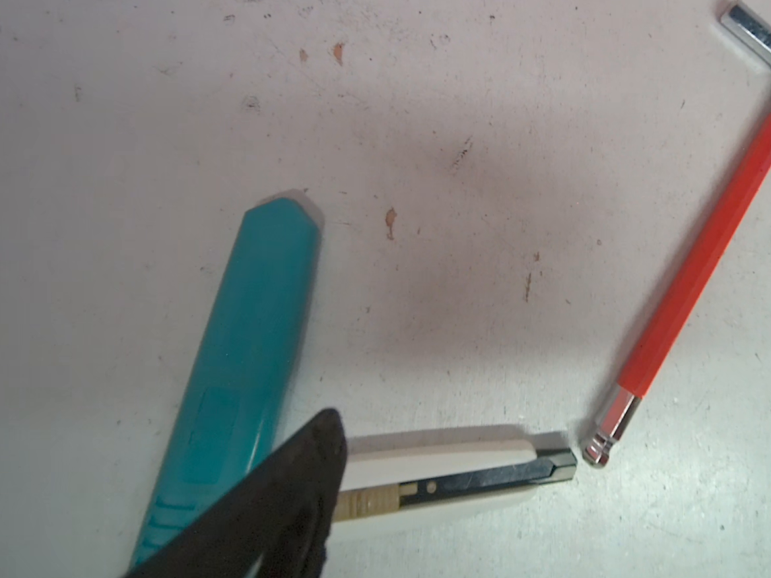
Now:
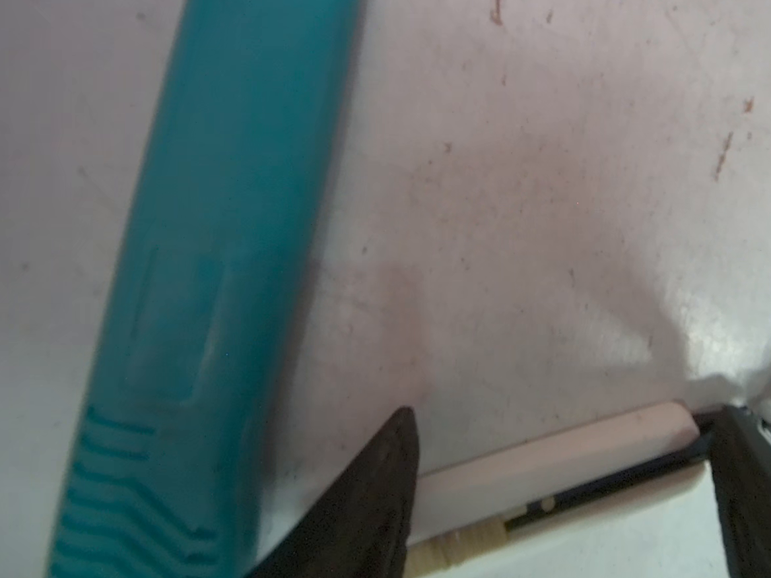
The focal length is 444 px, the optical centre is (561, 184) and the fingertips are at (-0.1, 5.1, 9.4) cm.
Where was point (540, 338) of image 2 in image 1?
[433, 419]
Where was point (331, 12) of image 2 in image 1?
[303, 250]
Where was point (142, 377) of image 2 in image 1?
[190, 473]
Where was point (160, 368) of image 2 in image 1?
[200, 466]
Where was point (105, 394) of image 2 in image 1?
[166, 489]
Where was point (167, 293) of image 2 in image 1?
[208, 419]
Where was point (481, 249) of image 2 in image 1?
[391, 366]
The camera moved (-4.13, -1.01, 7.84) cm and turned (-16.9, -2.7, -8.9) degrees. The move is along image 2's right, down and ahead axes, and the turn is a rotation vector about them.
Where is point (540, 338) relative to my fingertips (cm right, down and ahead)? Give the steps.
Match in image 1: (433, 419)
Lens distortion: small
Corrected for the turn = (433, 419) rotated by (16.9, 2.7, 8.9) degrees = (445, 251)
Disparity in x = 445 - 540 = -95 px
Pixels from centre = 445 - 561 = -116 px
Depth = (focal length * move right - pixels from centre * move ahead) / disparity = (444 * (-4.13) - (-116) * 7.84) / (-95) = (-1833.72 - (-909.44)) / (-95) = -924.28 / (-95) = 9.7 cm
Right of the camera: about -0.5 cm
Down from the camera: about 3.1 cm
From the fingertips = (right, down, depth) - fingertips = (-0.5, 3.1, 9.7) - (-0.1, 5.1, 9.4) = (-0.4, -2.0, 0.3) cm
Would the fingertips close on that exact spot? maybe
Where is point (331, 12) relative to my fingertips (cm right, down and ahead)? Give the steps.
Match in image 1: (303, 250)
Lens distortion: small, but non-square pixels can throw off triangulation
Estimated depth: about 7.5 cm
Right of the camera: about -3.9 cm
Down from the camera: about -2.7 cm
From the fingertips = (right, down, depth) - fingertips = (-3.9, -2.7, 7.5) - (-0.1, 5.1, 9.4) = (-3.8, -7.8, -1.9) cm
Would the fingertips close on that exact spot? no
